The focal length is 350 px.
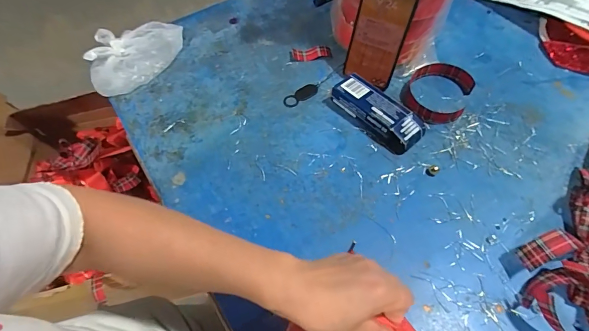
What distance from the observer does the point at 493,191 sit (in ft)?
1.510

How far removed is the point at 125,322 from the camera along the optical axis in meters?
0.432

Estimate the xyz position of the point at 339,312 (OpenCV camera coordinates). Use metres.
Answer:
(0.037, 0.121, 0.288)

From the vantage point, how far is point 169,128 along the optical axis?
0.529 metres

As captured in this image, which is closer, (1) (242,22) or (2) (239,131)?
(2) (239,131)

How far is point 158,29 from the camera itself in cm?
60.7

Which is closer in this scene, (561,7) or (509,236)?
(509,236)

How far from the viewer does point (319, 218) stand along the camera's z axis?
1.464ft

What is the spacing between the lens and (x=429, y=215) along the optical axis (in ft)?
1.471

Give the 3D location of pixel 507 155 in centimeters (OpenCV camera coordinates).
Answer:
(29.8, -1.4, 49.1)

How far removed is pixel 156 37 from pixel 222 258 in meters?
0.449

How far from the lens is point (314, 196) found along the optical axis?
1.525 ft

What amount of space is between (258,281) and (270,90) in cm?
34.7

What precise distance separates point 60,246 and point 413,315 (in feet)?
1.150

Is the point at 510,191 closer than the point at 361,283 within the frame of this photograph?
No

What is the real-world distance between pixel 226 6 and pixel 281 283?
568 mm

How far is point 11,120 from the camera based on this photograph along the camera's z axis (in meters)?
0.881

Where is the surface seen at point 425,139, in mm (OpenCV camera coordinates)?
(189, -38, 505)

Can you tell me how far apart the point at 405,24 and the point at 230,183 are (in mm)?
325

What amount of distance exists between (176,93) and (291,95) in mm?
184

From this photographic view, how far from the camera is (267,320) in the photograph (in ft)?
1.254

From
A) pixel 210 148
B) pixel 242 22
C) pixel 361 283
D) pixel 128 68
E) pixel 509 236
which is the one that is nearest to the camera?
pixel 361 283

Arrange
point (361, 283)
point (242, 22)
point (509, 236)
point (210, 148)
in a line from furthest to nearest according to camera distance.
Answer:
point (242, 22) > point (210, 148) > point (509, 236) > point (361, 283)
